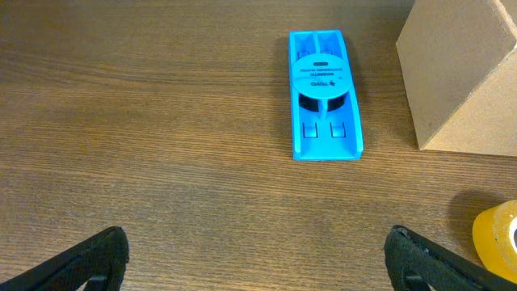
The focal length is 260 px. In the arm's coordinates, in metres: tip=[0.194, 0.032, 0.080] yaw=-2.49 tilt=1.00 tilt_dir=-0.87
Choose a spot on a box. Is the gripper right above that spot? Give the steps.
Box: pixel (456, 43)
Spot straight below the gripper: (267, 269)
Gap right in the image ≈ 0.130 m
Gap up in the image ≈ 0.130 m
Image right, in the arm's axes = (cos(yaw), sin(yaw)) = (cos(-2.49), sin(-2.49)) = (-0.795, -0.606)
Image up, in the arm's axes = (-sin(yaw), cos(yaw)) = (0.606, -0.795)
Move = gap right × image right + gap up × image up = 0.130 × (-0.795, -0.606) + 0.130 × (0.606, -0.795) = (-0.025, -0.182) m
New position = tip + move = (0.194, 0.032) + (-0.025, -0.182) = (0.169, -0.150) m
Distance to move = √((-0.025)² + (-0.182)²) = 0.184 m
Lined up (within 0.02 m)? 0.184 ≥ 0.02, so no
